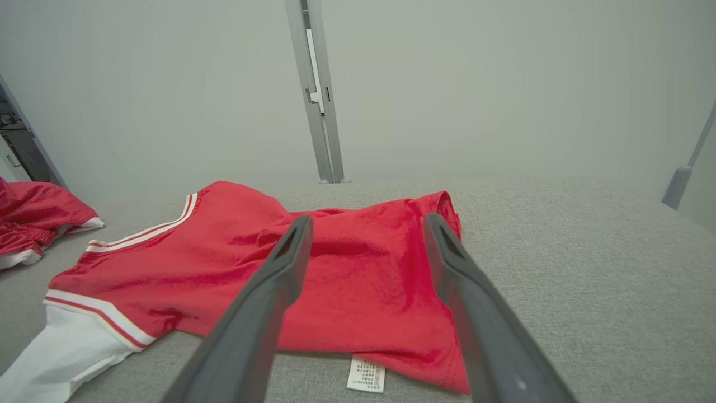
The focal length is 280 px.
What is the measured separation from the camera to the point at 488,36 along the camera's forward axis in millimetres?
623

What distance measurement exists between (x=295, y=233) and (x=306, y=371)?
161mm

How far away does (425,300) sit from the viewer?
0.781 ft

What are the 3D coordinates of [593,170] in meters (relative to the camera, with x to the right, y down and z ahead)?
(0.644, -0.081, 0.738)

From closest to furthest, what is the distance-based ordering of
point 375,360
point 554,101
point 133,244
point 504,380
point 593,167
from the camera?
point 504,380
point 375,360
point 133,244
point 554,101
point 593,167

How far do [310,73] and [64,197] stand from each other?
1.831 feet

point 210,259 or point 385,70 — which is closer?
point 210,259

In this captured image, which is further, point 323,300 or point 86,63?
point 86,63

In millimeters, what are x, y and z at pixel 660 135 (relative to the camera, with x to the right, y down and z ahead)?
(777, -168, 672)

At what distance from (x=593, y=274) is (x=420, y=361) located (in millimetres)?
192

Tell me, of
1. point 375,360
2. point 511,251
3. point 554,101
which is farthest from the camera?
point 554,101

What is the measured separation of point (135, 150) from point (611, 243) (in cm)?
117.5

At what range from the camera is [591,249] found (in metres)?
0.285

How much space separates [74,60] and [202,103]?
406mm

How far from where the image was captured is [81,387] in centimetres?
21.5

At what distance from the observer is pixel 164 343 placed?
0.238m

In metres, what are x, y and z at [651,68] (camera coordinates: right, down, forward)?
(0.687, -0.309, 0.607)

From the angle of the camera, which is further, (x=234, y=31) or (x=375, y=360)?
(x=234, y=31)

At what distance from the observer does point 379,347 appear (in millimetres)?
203

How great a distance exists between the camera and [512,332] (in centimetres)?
6.1

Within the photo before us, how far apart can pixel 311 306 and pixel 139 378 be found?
151 millimetres

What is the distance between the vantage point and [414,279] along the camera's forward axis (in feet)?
0.832

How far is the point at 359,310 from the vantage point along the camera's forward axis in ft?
0.766
